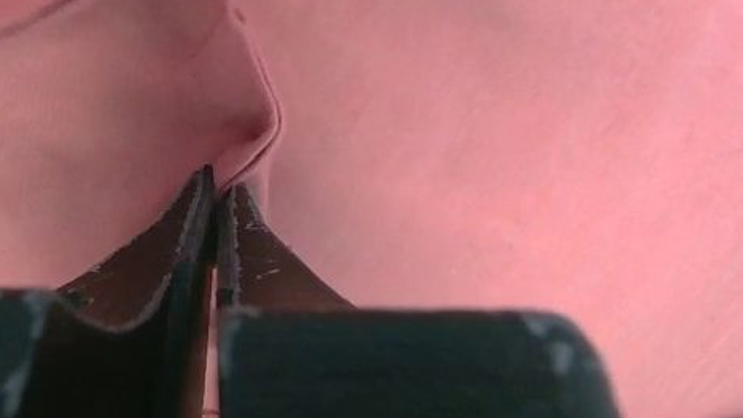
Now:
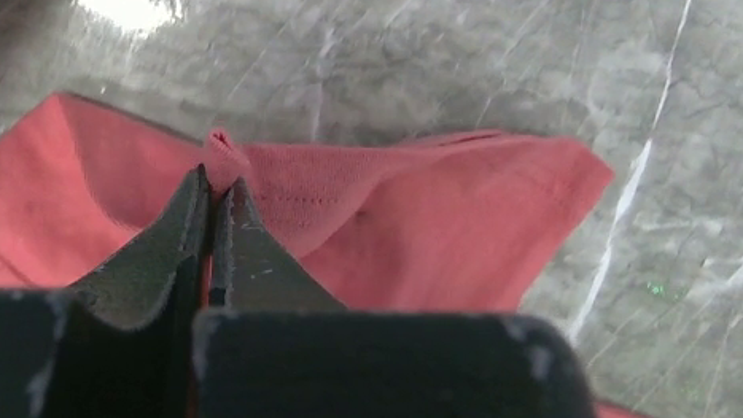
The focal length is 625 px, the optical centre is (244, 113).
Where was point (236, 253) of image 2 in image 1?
on the gripper
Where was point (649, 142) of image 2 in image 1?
out of view
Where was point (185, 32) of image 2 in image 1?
out of view
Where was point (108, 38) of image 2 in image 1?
out of view
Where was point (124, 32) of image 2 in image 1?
out of view
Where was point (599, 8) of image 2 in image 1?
out of view
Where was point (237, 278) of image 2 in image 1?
on the gripper
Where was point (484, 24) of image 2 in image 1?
out of view
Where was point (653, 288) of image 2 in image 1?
out of view
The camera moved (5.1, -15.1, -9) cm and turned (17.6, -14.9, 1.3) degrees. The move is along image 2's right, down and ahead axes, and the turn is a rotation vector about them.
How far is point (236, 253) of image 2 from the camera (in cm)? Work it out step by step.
Match in image 1: it moves with the camera, so can't triangulate
Depth ≈ 9.5 cm
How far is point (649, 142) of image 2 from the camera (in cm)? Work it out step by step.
Match in image 1: out of view, so can't triangulate
Depth ≈ 23.5 cm
